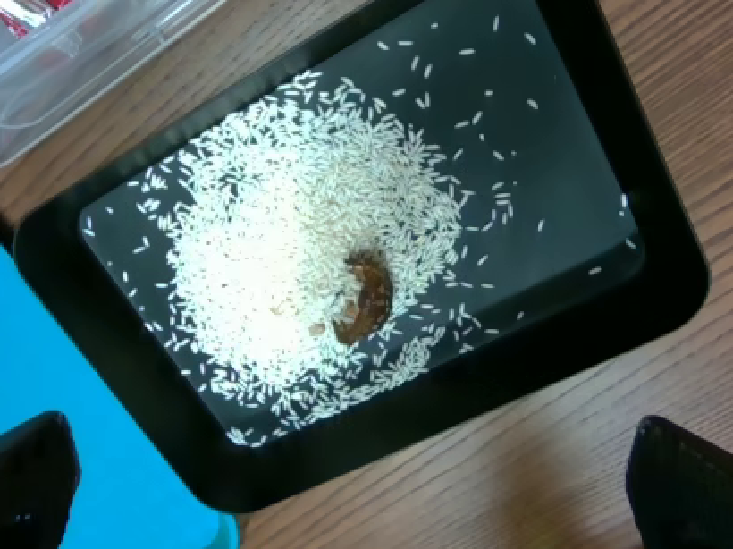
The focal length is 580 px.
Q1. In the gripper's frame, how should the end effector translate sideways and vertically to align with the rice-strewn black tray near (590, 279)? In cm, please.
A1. right 12; down 7

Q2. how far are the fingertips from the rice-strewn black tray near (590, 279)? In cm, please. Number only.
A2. 23

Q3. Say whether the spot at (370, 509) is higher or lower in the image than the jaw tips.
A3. lower

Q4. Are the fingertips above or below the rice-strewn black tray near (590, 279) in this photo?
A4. below

